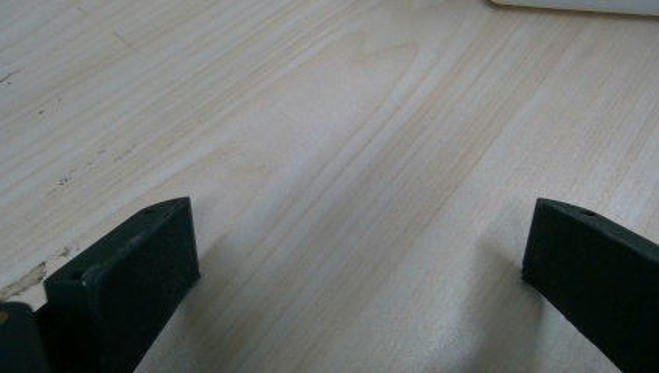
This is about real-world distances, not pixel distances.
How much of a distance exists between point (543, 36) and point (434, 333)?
5.09 inches

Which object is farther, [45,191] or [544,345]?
[45,191]

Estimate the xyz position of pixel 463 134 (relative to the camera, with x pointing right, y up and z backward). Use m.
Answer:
(0.048, 0.018, -0.117)

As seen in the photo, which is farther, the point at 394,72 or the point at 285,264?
the point at 394,72

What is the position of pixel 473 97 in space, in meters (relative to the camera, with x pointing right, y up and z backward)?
(0.054, 0.033, -0.125)

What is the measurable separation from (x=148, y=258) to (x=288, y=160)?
2.21 inches

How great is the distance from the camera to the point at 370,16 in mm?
145

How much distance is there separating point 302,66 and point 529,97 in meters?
0.087

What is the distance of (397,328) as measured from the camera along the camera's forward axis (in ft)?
0.292

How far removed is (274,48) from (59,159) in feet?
0.284

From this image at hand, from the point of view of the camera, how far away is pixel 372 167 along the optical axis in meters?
0.111

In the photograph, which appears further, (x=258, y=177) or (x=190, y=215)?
(x=258, y=177)

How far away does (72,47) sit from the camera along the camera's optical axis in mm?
137

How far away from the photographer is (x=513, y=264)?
0.317 feet

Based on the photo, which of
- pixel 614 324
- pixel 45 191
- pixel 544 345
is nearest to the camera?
pixel 614 324

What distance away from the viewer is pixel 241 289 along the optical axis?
93 millimetres

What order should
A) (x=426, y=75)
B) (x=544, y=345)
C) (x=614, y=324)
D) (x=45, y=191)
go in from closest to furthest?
(x=614, y=324), (x=544, y=345), (x=45, y=191), (x=426, y=75)

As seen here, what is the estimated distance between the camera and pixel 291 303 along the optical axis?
0.301ft

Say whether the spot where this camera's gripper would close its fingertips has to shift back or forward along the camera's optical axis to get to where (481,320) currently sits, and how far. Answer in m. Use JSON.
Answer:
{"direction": "back", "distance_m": 0.023}

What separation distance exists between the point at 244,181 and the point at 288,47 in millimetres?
62

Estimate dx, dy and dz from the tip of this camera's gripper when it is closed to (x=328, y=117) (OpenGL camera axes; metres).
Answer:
(-0.010, 0.031, -0.008)

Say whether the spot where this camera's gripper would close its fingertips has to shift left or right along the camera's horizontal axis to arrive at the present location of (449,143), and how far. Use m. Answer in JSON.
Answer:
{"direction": "right", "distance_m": 0.031}

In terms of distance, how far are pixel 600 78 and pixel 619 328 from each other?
0.109 metres

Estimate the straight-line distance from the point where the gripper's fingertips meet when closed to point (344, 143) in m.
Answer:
0.022

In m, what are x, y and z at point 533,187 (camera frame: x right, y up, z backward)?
(0.067, 0.000, -0.108)

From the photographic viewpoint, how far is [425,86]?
0.127 m

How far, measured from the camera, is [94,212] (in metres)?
0.104
